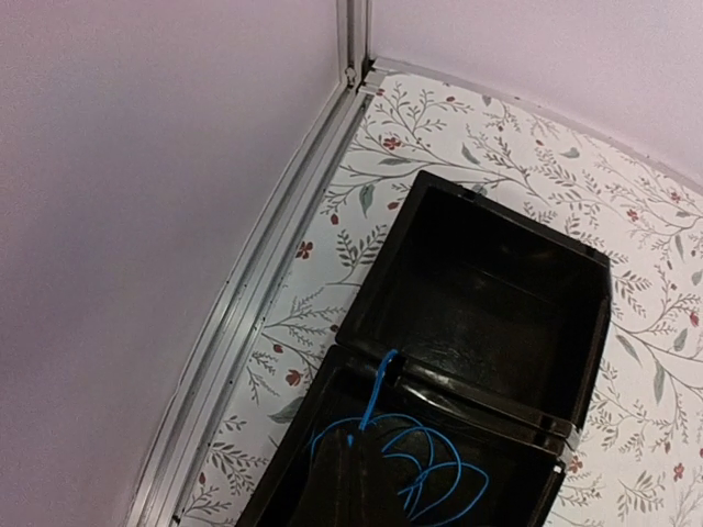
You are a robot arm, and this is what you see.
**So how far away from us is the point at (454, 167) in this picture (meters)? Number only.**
0.327

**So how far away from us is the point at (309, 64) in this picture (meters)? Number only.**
0.336

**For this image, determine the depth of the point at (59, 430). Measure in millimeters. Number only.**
162

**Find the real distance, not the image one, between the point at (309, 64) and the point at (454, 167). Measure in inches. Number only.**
6.9

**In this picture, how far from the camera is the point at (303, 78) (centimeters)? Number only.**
33.5

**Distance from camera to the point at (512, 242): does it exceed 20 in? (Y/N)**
N

